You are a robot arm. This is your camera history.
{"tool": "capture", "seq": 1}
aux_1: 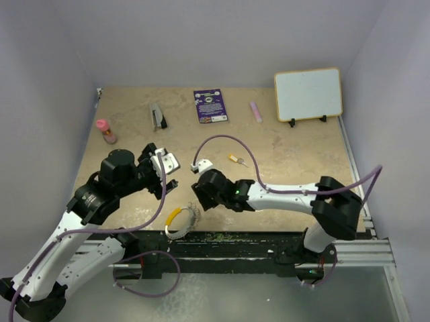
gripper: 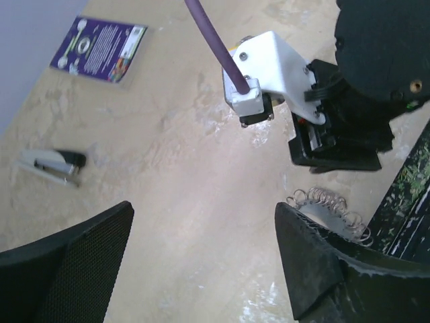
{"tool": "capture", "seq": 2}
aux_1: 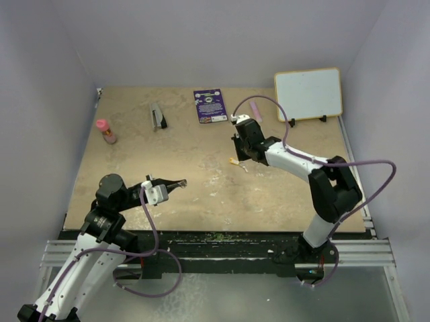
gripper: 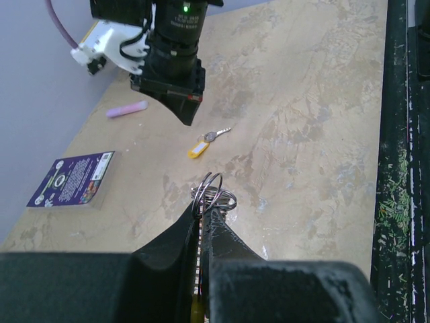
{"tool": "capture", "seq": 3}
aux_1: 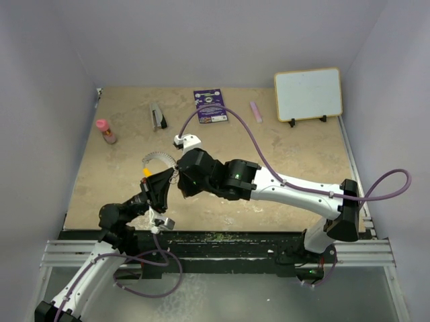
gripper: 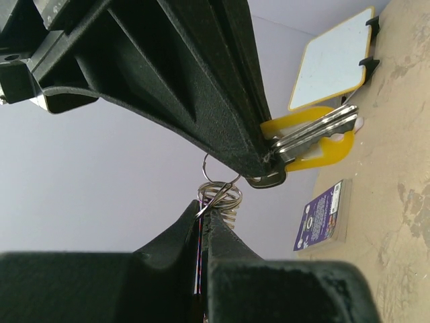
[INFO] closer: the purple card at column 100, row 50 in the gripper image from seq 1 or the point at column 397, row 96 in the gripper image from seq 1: The point at column 397, row 96 in the gripper image from seq 1.
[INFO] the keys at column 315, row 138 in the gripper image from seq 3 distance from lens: 8.7 cm.
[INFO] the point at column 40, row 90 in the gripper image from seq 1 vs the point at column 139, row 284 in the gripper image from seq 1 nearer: The point at column 139, row 284 in the gripper image from seq 1.
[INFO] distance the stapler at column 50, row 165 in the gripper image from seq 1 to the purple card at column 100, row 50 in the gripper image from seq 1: 24.3 cm.
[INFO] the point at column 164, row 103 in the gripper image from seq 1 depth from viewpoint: 46.6 cm.
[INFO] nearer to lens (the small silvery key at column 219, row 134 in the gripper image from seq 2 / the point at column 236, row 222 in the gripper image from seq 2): The point at column 236, row 222 in the gripper image from seq 2.
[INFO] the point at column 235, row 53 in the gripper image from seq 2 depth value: 61.0 cm.
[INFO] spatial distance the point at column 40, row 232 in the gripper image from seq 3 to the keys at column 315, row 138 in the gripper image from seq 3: 79.5 cm.
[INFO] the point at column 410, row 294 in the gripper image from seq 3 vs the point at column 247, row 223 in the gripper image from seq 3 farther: The point at column 247, row 223 in the gripper image from seq 3.
